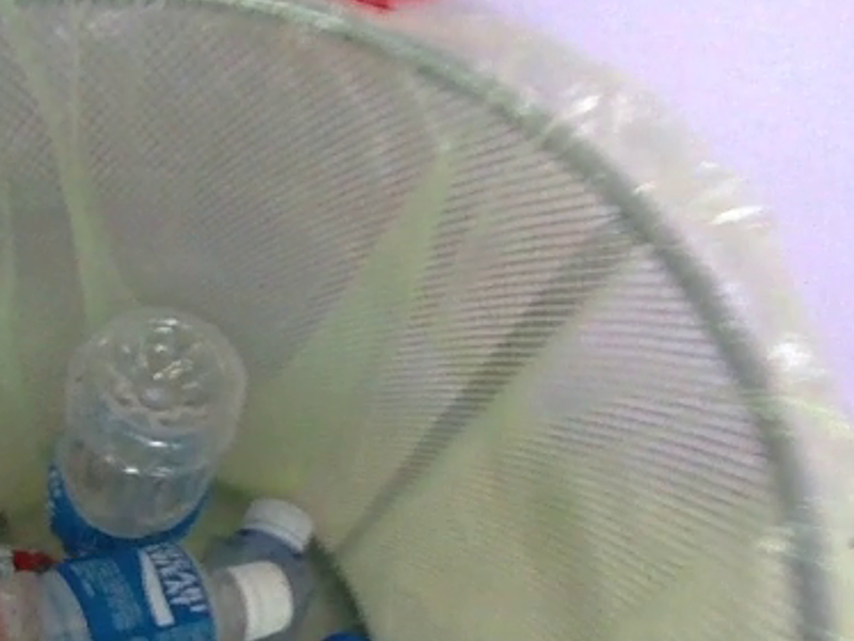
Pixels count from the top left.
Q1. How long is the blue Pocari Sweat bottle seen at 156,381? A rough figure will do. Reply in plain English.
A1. Maybe 9 cm.

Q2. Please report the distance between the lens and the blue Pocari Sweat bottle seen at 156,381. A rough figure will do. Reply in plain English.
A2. 31 cm, roughly.

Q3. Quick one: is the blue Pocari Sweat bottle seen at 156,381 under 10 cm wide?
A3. yes

